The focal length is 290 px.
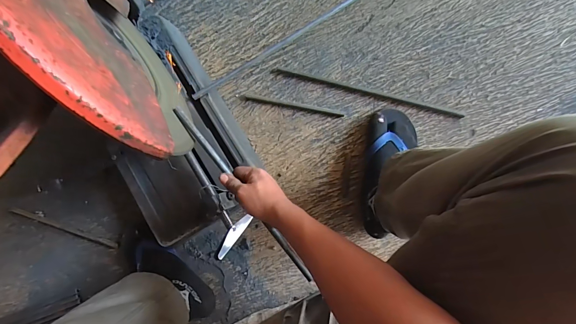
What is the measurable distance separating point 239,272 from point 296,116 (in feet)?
1.203

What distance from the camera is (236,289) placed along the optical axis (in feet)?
2.115

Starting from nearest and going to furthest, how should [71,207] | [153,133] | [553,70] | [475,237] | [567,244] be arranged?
[567,244] < [475,237] < [153,133] < [553,70] < [71,207]

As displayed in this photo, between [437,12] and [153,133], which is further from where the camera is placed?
[437,12]

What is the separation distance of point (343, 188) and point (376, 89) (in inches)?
8.82

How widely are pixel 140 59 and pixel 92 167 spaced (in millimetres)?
343

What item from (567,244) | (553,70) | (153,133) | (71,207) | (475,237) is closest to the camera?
(567,244)

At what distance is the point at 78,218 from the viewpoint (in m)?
0.688

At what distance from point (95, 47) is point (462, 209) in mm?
364

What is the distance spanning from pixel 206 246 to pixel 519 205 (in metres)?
0.597

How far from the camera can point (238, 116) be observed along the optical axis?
2.177 feet

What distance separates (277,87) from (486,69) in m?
0.437

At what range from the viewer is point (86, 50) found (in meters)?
0.274

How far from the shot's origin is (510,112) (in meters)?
0.591

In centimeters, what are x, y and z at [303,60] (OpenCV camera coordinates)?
(3.5, -22.7, 65.0)

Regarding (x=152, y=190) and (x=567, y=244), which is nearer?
(x=567, y=244)

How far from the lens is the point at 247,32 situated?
66.8 centimetres

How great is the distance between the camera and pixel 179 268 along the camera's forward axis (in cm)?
61.1

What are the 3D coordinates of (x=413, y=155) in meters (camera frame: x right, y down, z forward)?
(0.181, -0.010, 0.421)

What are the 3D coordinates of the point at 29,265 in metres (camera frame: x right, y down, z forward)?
(-0.613, 0.247, 0.694)

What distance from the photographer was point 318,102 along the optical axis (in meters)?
0.642

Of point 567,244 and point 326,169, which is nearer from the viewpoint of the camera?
point 567,244

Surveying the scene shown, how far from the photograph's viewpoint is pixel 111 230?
2.216ft
